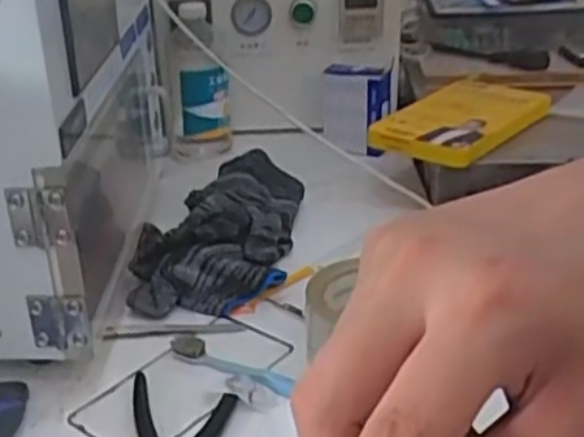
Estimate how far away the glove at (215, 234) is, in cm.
71.4
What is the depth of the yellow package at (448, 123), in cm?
81.2
